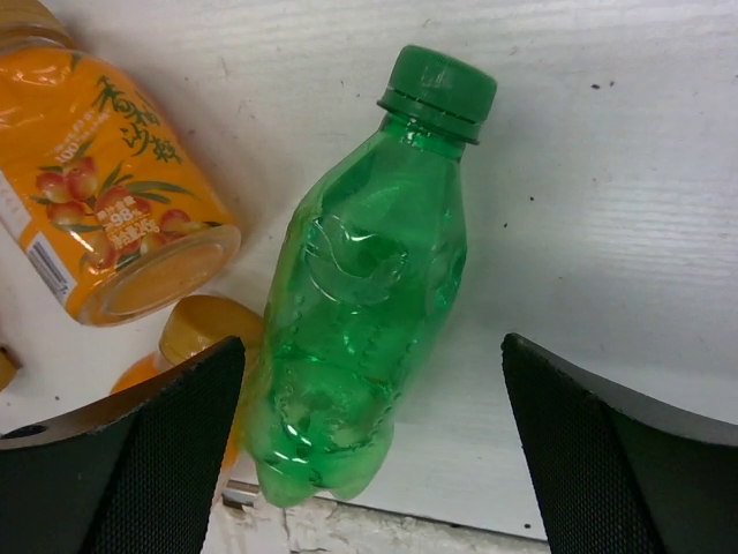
### Can you tell how far pixel (333, 328) is from the camera? I need it in centimetres.
13.9cm

### depth of the labelled orange bottle at (108, 196)
I need it in centimetres.
13.4cm

### the camera and pixel (588, 439) less than 20cm apart?
Yep

